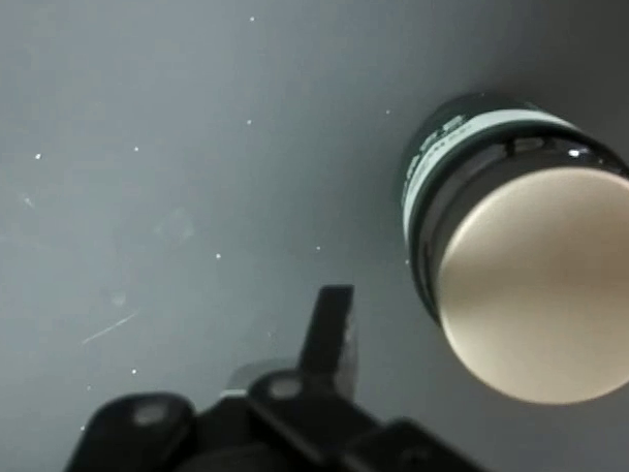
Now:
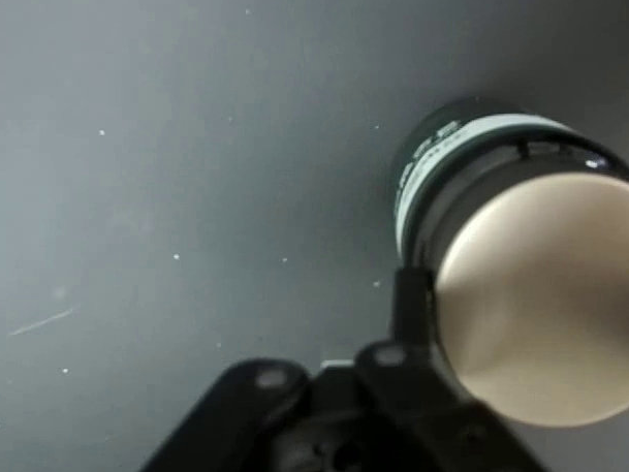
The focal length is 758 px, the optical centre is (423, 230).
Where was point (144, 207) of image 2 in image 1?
[184, 213]
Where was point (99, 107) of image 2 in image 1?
[132, 126]
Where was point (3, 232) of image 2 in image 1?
[64, 251]
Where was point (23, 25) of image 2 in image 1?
[56, 60]
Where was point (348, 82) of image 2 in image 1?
[356, 72]
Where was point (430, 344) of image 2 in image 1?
on the gripper
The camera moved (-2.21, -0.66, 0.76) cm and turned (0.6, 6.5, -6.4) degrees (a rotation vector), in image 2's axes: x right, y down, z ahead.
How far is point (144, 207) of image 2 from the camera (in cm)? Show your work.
Match in image 1: (184, 213)
Lens distortion: small
Without the rotation = (184, 213) rotated by (-0.6, -6.5, 6.4) degrees = (89, 188)
Parallax in x = 89 - 144 = -55 px
Pixels from centre = 89 - 423 = -334 px
Depth = (focal length * move right - pixels from centre * move ahead) / parallax = (758 * (-2.21) - (-334) * 0.76) / (-55) = (-1675.18 - (-253.84)) / (-55) = -1421.34 / (-55) = 25.8 cm
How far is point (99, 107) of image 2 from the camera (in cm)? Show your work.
Match in image 1: (132, 126)
Lens distortion: small
Without the rotation = (132, 126) rotated by (-0.6, -6.5, 6.4) degrees = (43, 91)
Parallax in x = 43 - 99 = -56 px
Pixels from centre = 43 - 423 = -380 px
Depth = (focal length * move right - pixels from centre * move ahead) / parallax = (758 * (-2.21) - (-380) * 0.76) / (-56) = (-1675.18 - (-288.8)) / (-56) = -1386.38 / (-56) = 24.8 cm
